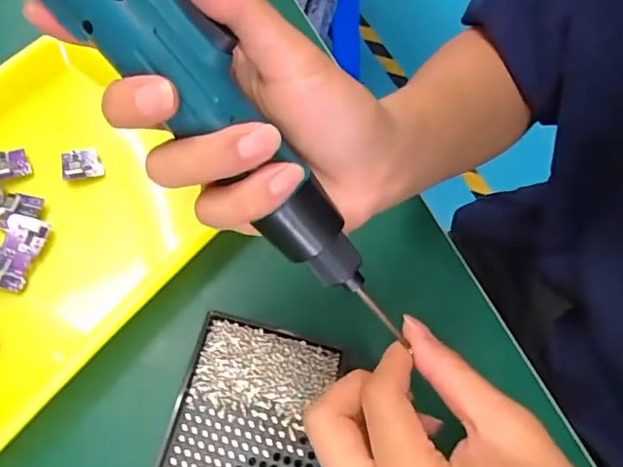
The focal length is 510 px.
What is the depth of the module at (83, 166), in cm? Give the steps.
Edges: (61, 167), (104, 167)
True size ≈ 3.3 cm
Size in the image = 104 - 61 = 43 px
Distance from the camera = focal length × true size / size in the image = 510 × 3.3 / 43 = 39.1 cm
